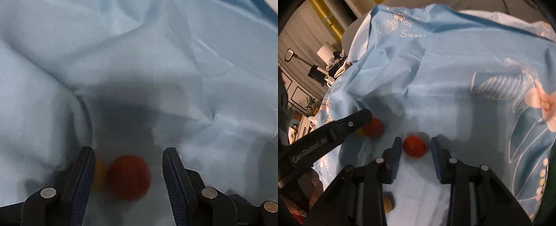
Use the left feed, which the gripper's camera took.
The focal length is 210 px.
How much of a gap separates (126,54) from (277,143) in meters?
0.178

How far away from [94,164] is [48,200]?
41mm

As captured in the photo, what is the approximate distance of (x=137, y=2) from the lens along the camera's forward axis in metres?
0.231

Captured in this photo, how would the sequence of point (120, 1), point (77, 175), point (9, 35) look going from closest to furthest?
point (77, 175), point (9, 35), point (120, 1)

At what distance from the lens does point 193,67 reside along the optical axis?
185 mm

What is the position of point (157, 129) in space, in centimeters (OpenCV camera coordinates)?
(1.4, 1.2, 16.0)

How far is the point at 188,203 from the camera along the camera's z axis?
0.248 feet

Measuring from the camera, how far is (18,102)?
123 millimetres

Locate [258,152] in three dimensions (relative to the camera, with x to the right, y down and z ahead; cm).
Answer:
(12.0, 4.1, 18.8)

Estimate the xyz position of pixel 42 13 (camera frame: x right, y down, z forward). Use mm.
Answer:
(-101, -104, 189)

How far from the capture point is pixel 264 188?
0.596 feet

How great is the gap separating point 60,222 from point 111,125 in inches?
3.61

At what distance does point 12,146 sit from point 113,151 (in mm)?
72

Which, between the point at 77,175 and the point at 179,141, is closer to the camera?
the point at 77,175

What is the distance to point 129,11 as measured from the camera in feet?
0.709

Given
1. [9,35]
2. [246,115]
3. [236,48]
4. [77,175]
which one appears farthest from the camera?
[236,48]

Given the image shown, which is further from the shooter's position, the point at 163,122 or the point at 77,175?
the point at 163,122

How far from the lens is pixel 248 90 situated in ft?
0.746

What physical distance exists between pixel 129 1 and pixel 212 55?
0.118m

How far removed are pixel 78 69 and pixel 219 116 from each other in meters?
0.119

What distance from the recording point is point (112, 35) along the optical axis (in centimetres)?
19.7

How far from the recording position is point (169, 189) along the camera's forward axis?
0.322 feet

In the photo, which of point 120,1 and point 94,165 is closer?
point 94,165
